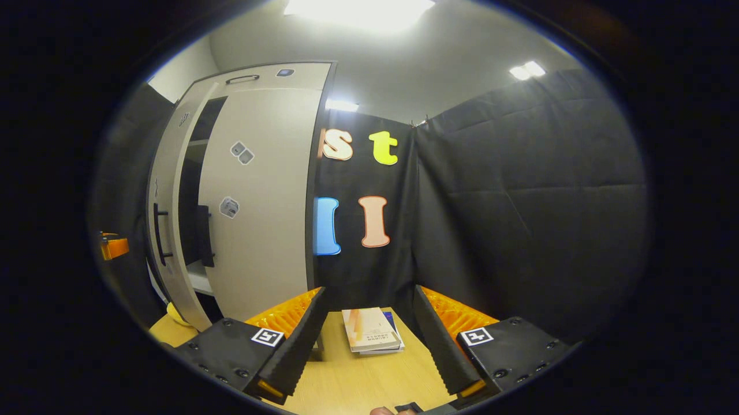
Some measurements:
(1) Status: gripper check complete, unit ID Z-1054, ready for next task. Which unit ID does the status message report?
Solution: The status message reports unit ID Z-1054.
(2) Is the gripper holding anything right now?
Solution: No, there is nothing between its open fingers that it appears to be holding.
(3) Between the cabinet at (260, 189) and pixel (327, 162), which is further from where the shot was taken? Use a full sentence.
Solution: Between the cabinet at (260, 189) and pixel (327, 162), the one that lies farther from the camera is pixel (327, 162).
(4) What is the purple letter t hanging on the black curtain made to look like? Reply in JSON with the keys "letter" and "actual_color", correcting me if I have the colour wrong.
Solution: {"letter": "t", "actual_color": "yellow-green, not purple"}
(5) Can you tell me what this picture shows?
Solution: A wide-angle view from a gripper with orange-and-black fingers looks over a wooden surface with books on it, beside a tall pale cabinet and black curtains with colourful letters on them.
